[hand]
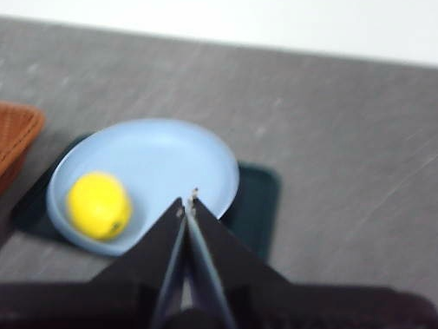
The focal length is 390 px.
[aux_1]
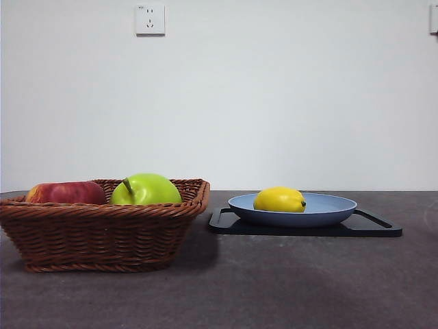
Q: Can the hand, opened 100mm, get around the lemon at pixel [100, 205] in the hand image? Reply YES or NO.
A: YES.
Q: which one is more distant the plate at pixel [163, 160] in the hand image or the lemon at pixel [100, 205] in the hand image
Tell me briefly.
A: The more distant is the plate.
